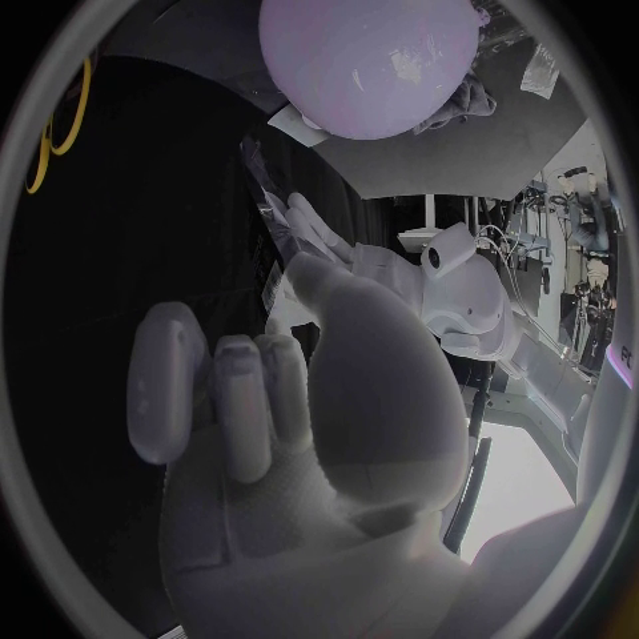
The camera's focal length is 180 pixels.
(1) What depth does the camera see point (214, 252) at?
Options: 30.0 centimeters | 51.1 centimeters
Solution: 51.1 centimeters
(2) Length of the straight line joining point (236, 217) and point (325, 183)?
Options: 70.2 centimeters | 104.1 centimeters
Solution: 70.2 centimeters
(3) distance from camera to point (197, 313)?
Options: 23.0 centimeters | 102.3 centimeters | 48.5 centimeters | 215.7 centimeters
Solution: 48.5 centimeters
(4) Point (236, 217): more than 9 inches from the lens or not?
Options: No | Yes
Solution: Yes
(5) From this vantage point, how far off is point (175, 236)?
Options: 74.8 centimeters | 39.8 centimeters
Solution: 39.8 centimeters
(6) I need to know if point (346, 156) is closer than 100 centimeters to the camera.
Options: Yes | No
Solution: Yes
